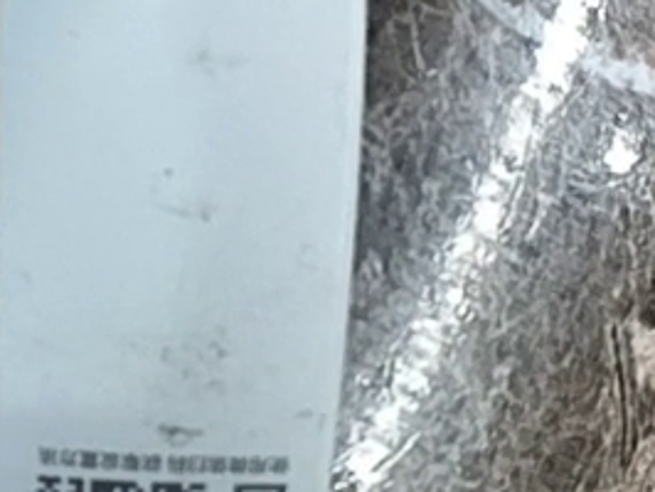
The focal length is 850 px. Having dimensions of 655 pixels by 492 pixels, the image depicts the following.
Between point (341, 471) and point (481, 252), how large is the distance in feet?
0.109

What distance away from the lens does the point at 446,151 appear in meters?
0.106

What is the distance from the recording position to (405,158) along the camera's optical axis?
10.4 cm

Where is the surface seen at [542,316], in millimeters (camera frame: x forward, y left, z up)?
(112, -29, -10)

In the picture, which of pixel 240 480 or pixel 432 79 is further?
pixel 432 79

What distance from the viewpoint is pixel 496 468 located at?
0.113m

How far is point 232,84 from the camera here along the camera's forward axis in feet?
0.249

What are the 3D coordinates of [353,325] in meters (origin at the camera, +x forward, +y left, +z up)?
(0.105, -0.003, -0.010)

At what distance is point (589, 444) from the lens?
4.60 inches

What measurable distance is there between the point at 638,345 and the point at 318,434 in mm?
57

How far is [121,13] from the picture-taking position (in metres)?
0.073

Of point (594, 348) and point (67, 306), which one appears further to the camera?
point (594, 348)

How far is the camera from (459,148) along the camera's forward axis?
106 mm

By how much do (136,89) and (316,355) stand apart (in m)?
0.030

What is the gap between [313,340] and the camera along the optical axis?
81 mm

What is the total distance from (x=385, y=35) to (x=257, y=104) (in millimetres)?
31

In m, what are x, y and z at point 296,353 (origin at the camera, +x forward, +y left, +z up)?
(0.081, 0.003, -0.010)

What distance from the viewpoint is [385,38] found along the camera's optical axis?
10.2 cm

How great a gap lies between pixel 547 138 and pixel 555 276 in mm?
18

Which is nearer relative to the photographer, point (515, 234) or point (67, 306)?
point (67, 306)
